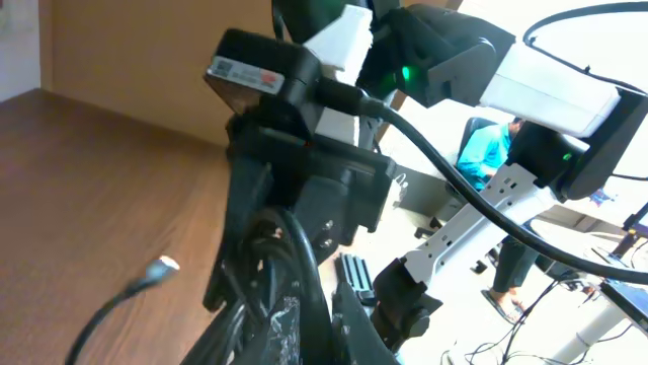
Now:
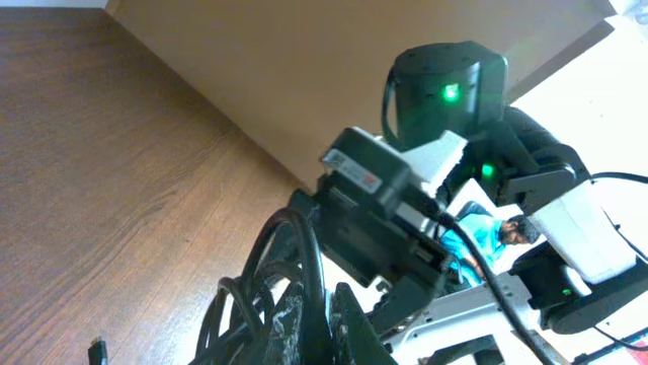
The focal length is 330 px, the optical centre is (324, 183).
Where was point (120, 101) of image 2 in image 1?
[92, 166]
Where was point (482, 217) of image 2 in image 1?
[488, 129]
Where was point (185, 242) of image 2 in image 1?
[202, 269]
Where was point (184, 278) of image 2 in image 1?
hidden
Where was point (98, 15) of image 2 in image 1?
[39, 95]
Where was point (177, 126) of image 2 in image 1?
[155, 166]
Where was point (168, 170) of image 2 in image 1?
[162, 210]
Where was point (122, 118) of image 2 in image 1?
[98, 180]
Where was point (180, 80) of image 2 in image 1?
[143, 122]
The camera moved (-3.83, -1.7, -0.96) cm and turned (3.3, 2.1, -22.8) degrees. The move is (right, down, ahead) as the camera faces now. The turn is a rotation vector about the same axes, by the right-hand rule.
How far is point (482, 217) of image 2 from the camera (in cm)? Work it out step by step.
Match in image 1: (488, 129)
Lens distortion: small
With the camera's turn undone = (488, 129) rotated by (-3.3, -2.1, 22.8) degrees = (477, 213)
Shift in x = 477 - 482 = -5 px, too small to triangulate
Estimated depth ~ 225.0 cm
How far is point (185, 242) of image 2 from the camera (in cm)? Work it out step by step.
Match in image 1: (202, 269)
Lens distortion: small
With the camera's turn undone = (202, 269) rotated by (-3.3, -2.1, 22.8) degrees = (158, 232)
Shift in x = 158 - 185 = -27 px
Pixels from centre = 158 - 324 = -166 px
Depth = (focal length * move right - pixels from centre * move ahead) / shift = (330 * (-3.83) - (-166) * (-0.96)) / (-27) = (-1263.9 - 159.36) / (-27) = -1423.26 / (-27) = 52.7 cm
